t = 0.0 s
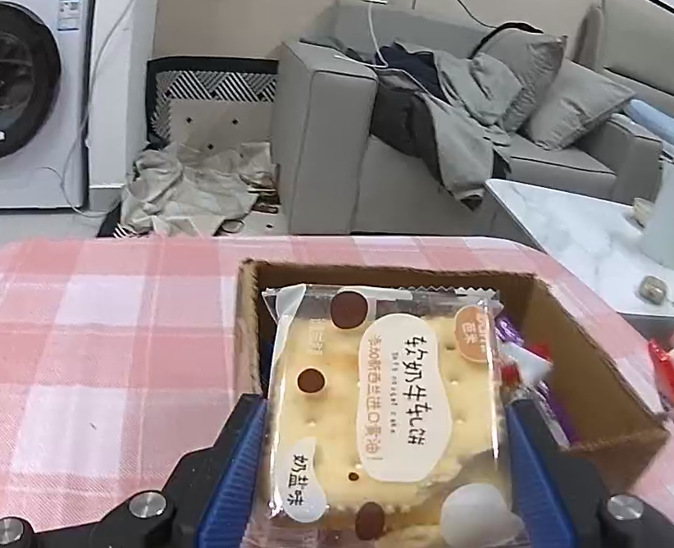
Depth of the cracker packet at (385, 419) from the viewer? 12.2 centimetres.
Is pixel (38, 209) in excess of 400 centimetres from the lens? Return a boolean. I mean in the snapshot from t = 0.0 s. False
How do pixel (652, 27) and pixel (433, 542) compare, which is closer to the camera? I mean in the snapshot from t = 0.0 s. Pixel (433, 542).
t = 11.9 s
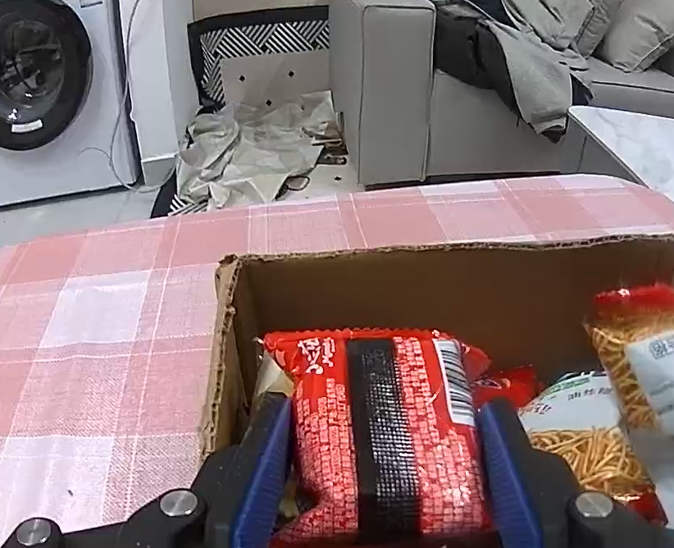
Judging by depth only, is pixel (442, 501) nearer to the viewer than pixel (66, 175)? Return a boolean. True
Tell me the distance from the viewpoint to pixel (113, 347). 36.1 centimetres.
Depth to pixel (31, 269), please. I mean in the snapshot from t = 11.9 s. 44.8 centimetres.
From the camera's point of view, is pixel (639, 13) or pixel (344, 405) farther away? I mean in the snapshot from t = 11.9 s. Pixel (639, 13).
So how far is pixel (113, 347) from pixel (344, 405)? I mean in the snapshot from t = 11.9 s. 28.6 centimetres.
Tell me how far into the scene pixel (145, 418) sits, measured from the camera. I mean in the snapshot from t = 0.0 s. 38.3 centimetres.
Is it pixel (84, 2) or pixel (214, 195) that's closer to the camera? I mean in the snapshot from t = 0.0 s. Pixel (84, 2).
